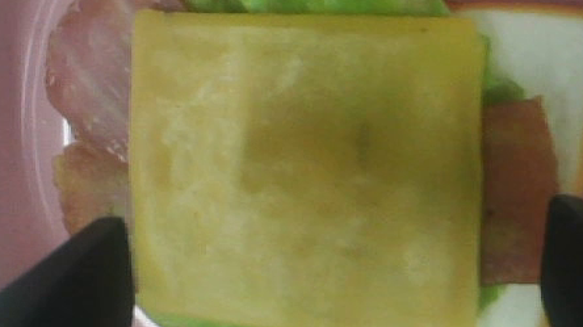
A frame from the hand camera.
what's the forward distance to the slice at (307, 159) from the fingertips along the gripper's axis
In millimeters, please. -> ~29 mm.
